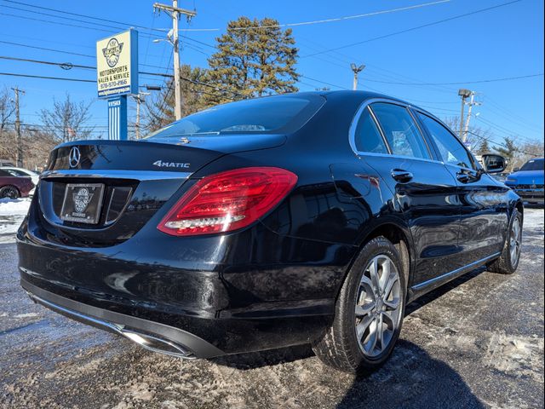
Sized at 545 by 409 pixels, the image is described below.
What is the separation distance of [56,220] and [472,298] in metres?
3.49

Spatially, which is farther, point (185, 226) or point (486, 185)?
point (486, 185)

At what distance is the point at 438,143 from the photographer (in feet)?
11.5

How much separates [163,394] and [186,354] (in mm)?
540

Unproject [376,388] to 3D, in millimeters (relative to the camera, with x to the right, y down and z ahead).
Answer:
(549, 970, 2193)

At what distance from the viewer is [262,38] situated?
36781 millimetres

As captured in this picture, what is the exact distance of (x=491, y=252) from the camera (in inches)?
161

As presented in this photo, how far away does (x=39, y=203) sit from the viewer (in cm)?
231

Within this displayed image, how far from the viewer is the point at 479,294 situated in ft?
13.1

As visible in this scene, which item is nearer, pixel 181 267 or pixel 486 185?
pixel 181 267

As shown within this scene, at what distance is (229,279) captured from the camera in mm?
1646

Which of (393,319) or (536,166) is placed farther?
(536,166)

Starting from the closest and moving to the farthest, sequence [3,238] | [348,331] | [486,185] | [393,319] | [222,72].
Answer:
[348,331]
[393,319]
[486,185]
[3,238]
[222,72]

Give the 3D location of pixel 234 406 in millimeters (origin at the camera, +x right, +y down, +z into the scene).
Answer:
(-182, 968, 2004)

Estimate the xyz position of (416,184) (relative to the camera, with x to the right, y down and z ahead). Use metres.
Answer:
(0.94, -0.13, 2.73)

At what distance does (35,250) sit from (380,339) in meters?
1.94

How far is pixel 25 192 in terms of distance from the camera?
17.0 m

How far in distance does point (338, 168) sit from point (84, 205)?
1.25m

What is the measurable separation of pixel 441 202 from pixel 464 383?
123 centimetres

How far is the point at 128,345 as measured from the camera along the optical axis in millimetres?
2662

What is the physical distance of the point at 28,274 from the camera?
2.20 metres

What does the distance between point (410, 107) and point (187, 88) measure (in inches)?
1542

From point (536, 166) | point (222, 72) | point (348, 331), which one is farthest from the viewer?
point (222, 72)
